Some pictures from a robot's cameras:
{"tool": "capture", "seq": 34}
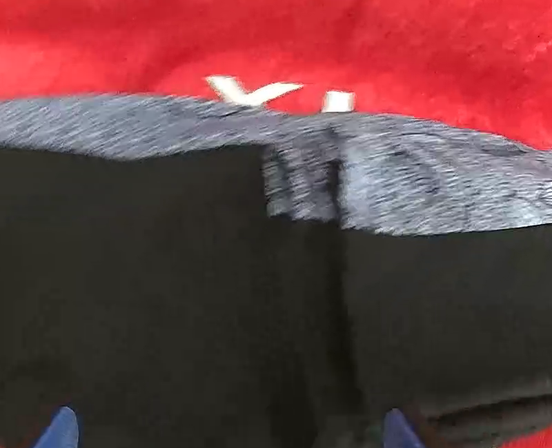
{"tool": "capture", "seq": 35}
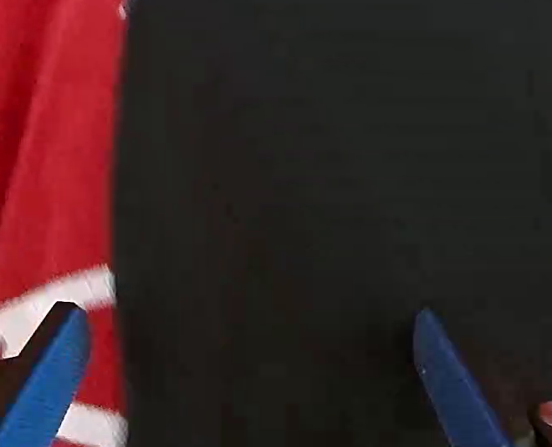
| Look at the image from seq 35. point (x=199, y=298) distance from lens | 12.7 cm |
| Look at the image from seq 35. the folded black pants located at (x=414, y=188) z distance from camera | 13.2 cm |
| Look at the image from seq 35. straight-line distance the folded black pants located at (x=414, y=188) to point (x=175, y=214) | 6.3 cm |
